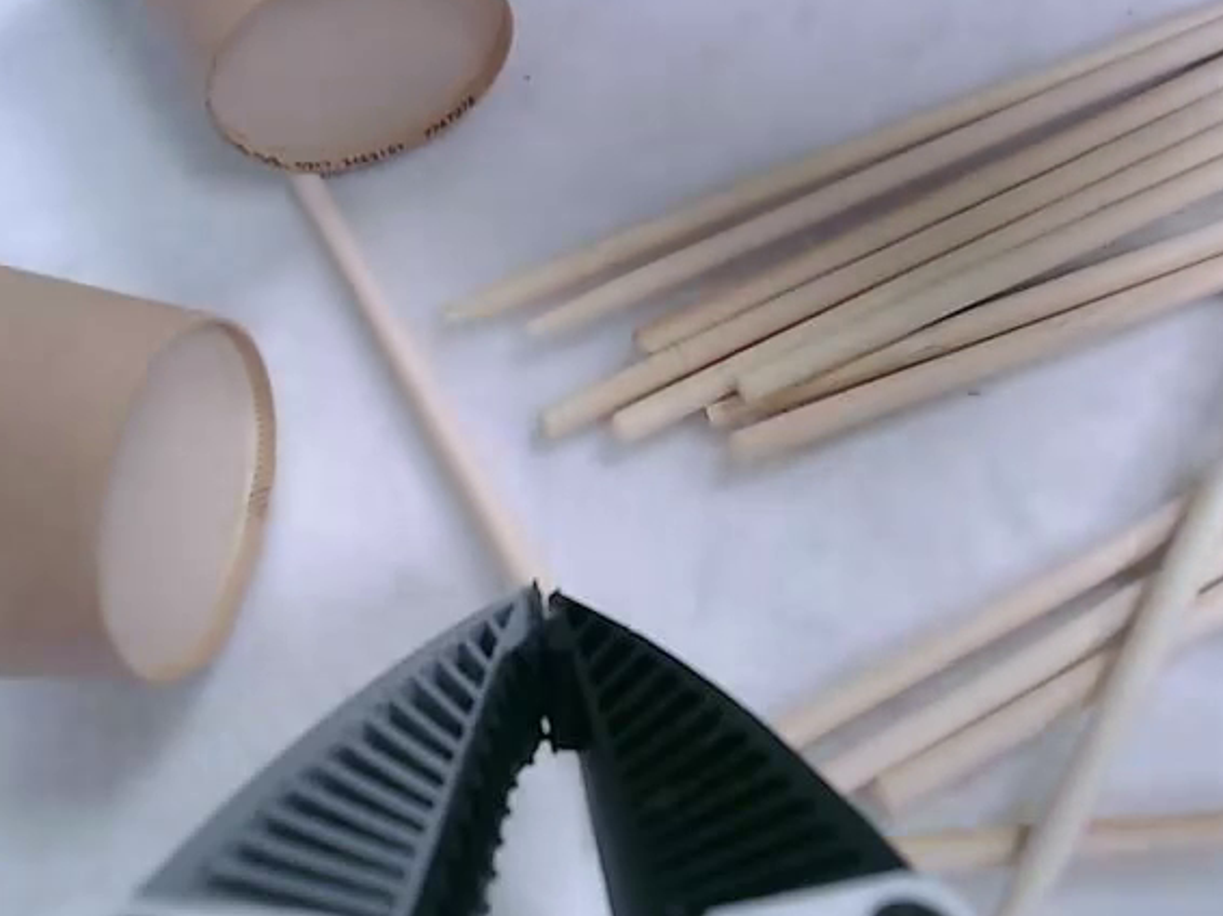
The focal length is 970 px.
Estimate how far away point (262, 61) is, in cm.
14.8
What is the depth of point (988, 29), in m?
0.180
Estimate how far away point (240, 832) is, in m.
0.085
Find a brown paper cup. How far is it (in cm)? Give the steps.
Position in the image: (89, 430)
Endpoints: (75, 673), (92, 289)
Apparent size = √((92 - 75)² + (673 - 289)²) = 384 px
True size ≈ 5.0 cm
Depth = focal length · true size / apparent size = 970 · 5.0 / 384 = 12.6 cm
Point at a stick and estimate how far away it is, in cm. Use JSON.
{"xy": [325, 210], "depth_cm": 18.5}
